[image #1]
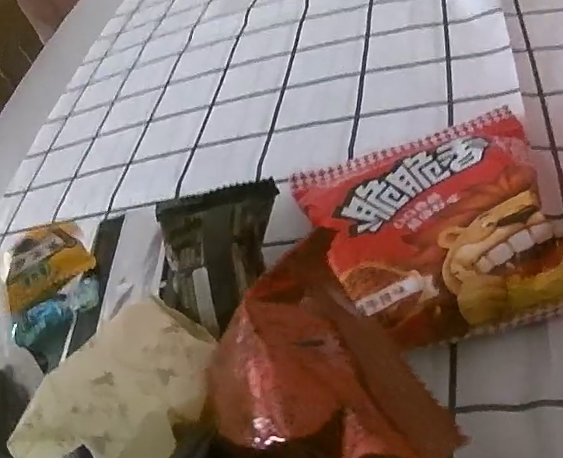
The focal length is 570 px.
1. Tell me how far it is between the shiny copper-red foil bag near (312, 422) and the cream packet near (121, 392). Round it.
0.08 m.
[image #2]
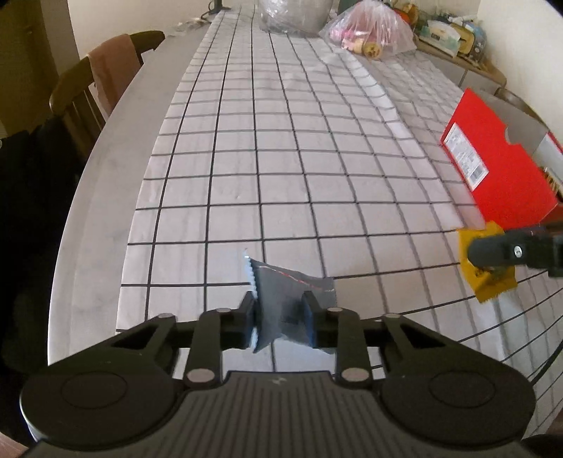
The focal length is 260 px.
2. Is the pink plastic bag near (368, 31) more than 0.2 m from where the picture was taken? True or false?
True.
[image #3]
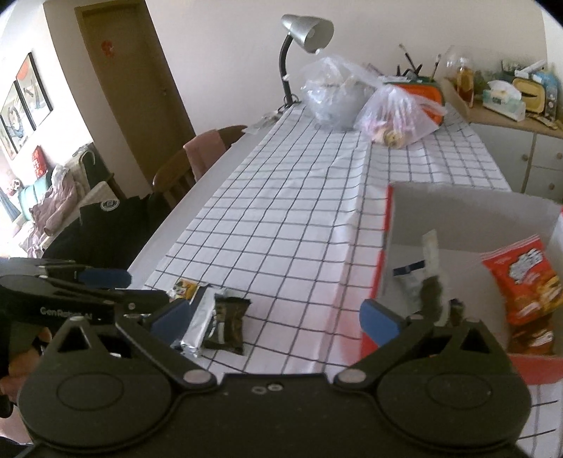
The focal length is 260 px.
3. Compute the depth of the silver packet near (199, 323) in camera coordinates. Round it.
0.33 m.
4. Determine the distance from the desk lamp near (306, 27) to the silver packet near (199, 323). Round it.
0.82 m.
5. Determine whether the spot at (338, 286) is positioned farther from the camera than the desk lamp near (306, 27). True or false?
False.
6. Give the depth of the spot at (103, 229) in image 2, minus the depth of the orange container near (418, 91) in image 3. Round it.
-0.32 m.
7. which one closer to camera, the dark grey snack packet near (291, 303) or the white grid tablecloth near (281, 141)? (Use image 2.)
The dark grey snack packet.
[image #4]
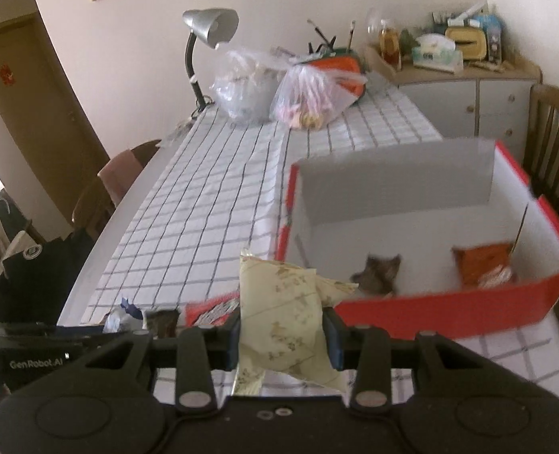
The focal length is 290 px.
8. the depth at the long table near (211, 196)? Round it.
0.58 m.
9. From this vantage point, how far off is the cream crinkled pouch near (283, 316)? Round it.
0.12 m.
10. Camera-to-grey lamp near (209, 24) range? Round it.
0.69 m.
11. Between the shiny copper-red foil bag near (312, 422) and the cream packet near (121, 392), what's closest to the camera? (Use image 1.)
The shiny copper-red foil bag.
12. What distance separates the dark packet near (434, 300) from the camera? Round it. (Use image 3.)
0.24 m.
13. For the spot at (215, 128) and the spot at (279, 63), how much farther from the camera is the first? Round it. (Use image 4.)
0.28 m.
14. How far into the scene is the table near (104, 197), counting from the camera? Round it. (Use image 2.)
0.23 m.
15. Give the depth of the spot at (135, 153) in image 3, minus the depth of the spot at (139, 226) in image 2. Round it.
1.77 m.
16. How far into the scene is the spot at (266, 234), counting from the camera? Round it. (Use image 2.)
0.22 m.
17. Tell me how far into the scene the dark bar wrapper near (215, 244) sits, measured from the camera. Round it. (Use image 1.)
0.22 m.
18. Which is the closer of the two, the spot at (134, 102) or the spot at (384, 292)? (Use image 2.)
The spot at (384, 292).
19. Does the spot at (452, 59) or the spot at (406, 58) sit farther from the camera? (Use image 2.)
The spot at (452, 59).
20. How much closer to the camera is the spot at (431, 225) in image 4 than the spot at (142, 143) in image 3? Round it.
1.68 m.
